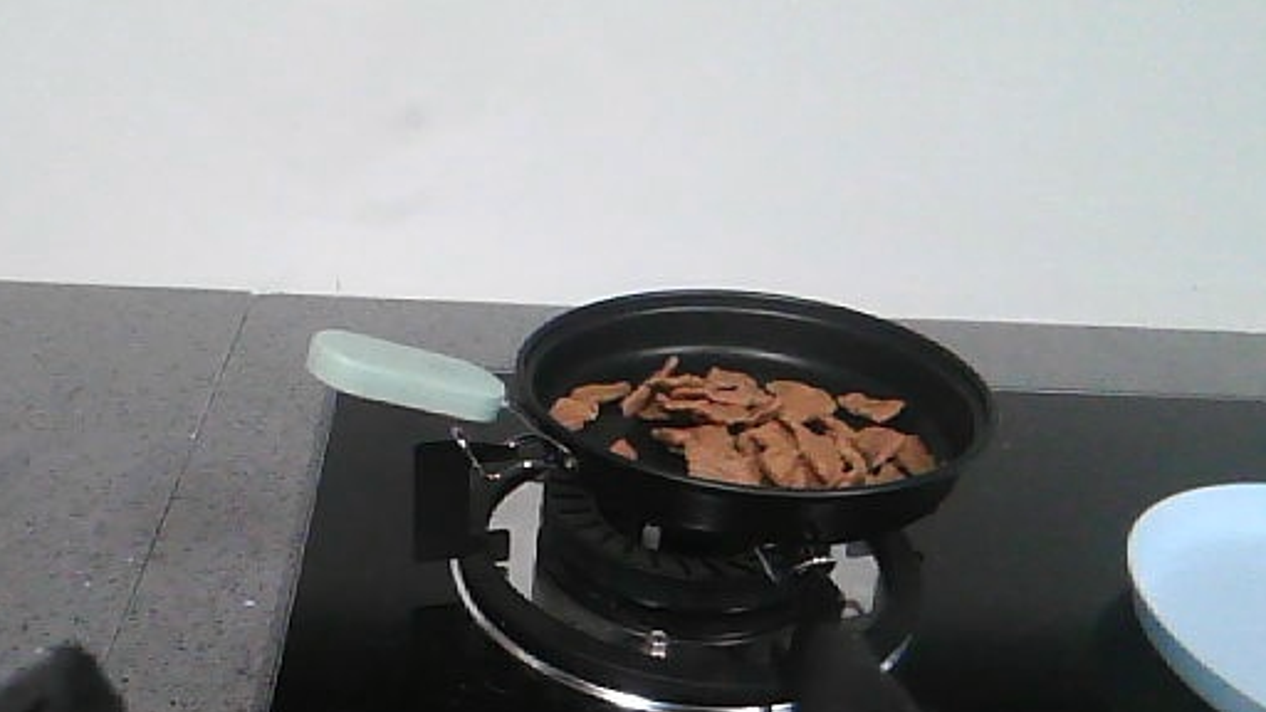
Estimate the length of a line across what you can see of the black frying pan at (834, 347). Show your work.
Physical size ≈ 21.6 cm
Edge pixels: (332, 385), (988, 436)
Apparent size = √((988 − 332)² + (436 − 385)²) = 658 px
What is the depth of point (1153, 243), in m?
0.69
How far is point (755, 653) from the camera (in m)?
0.41
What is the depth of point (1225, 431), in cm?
60.2
